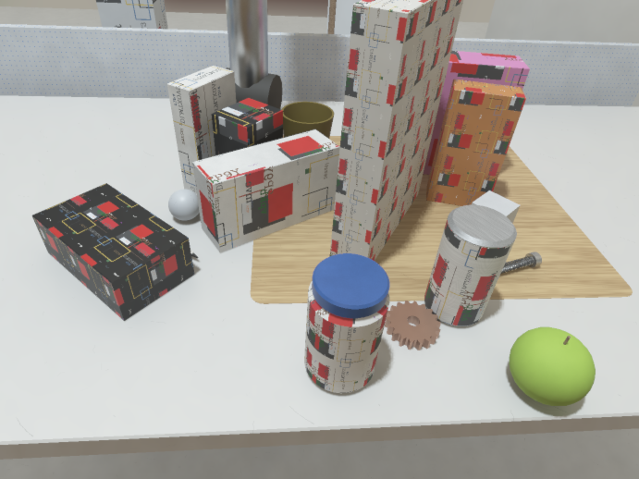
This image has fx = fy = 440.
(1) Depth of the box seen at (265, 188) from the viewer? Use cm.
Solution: 54.1 centimetres
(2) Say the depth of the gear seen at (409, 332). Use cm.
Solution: 46.3 centimetres
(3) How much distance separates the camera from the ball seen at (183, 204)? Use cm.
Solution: 57.6 centimetres
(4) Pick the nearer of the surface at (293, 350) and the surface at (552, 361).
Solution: the surface at (552, 361)
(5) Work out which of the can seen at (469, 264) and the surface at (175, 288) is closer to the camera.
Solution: the can seen at (469, 264)
